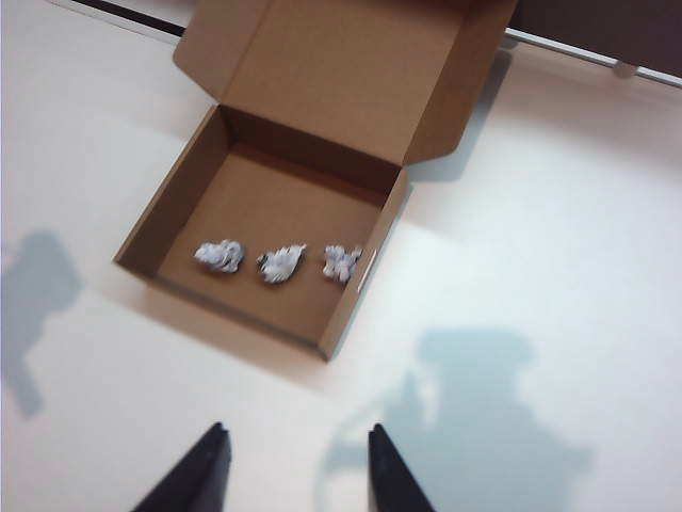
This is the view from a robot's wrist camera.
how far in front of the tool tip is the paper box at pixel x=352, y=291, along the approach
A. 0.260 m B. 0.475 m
A. 0.260 m
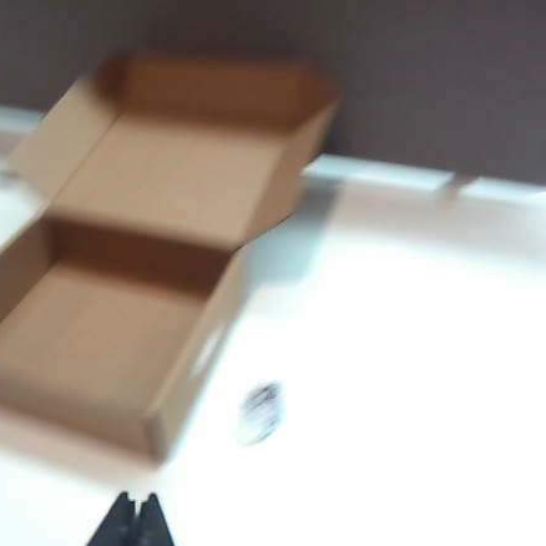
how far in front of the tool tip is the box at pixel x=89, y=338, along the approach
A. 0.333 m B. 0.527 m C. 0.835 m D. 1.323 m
A. 0.333 m
